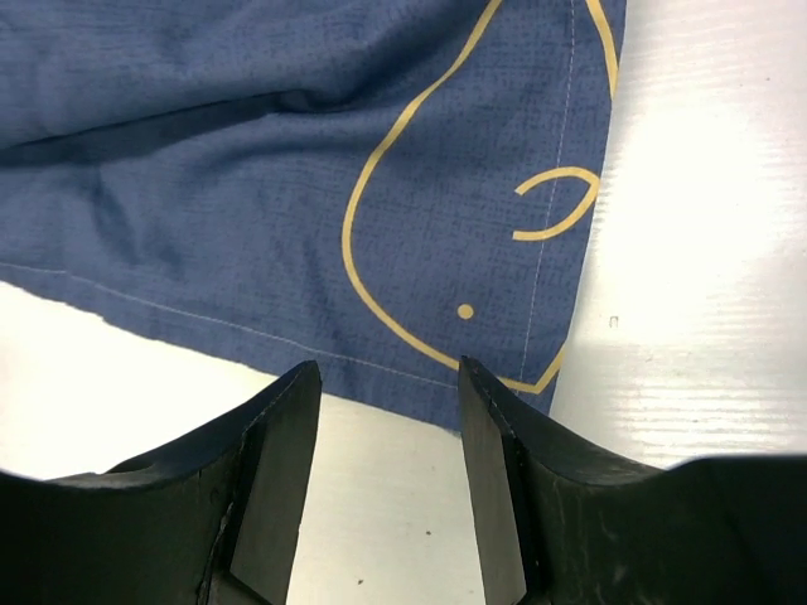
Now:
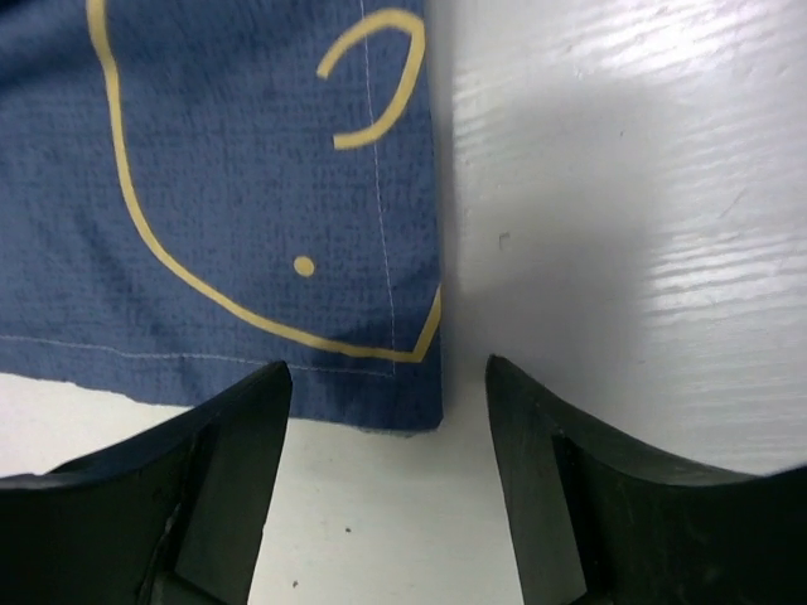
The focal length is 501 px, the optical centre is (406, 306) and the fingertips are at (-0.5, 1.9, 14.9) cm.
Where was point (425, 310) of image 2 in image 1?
[550, 357]
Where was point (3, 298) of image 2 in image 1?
[227, 287]
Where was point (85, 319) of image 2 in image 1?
[282, 316]
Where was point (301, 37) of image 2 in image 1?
[510, 168]
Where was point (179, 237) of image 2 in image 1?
[373, 273]
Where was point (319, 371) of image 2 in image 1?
[455, 389]
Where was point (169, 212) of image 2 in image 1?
[371, 255]
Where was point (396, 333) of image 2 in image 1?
[524, 370]
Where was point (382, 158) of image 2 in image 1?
[546, 251]
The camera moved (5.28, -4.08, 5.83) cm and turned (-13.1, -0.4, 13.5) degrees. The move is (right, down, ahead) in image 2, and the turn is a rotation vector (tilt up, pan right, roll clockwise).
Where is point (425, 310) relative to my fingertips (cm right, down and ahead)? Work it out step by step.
Same point in image 1: (550, 357)
Lens distortion: small
Without the rotation = (550, 357) rotated by (13.1, 0.4, -13.5) degrees = (550, 207)
Parallax in x = 550 - 425 = 125 px
Pixels from centre = 550 - 406 = 144 px
Depth = (focal length * move right - pixels from centre * move ahead) / parallax = (501 * 5.28 - 144 * 5.83) / 125 = (2645.28 - 839.52) / 125 = 1805.76 / 125 = 14.4 cm
Right of the camera = (x - centre x) * depth / focal length = (425 - 406) * 14.4 / 501 = 0.5 cm
Down from the camera = (y - centre y) * depth / focal length = (310 - 306) * 14.4 / 501 = 0.1 cm
Offset = (right, down, depth) - fingertips = (0.5, 0.1, 14.4) - (-0.5, 1.9, 14.9) = (1.0, -1.8, -0.5) cm
Between the fingers? maybe
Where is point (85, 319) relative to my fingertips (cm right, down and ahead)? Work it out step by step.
Same point in image 1: (282, 316)
Lens distortion: small
Without the rotation = (282, 316) rotated by (13.1, 0.4, -13.5) degrees = (276, 230)
Parallax in x = 276 - 85 = 191 px
Pixels from centre = 276 - 406 = -130 px
Depth = (focal length * move right - pixels from centre * move ahead) / parallax = (501 * 5.28 - (-130) * 5.83) / 191 = (2645.28 - (-757.9)) / 191 = 3403.18 / 191 = 17.8 cm
Right of the camera = (x - centre x) * depth / focal length = (85 - 406) * 17.8 / 501 = -11.4 cm
Down from the camera = (y - centre y) * depth / focal length = (319 - 306) * 17.8 / 501 = 0.5 cm
Offset = (right, down, depth) - fingertips = (-11.4, 0.5, 17.8) - (-0.5, 1.9, 14.9) = (-10.9, -1.4, 2.9) cm
Between the fingers? no
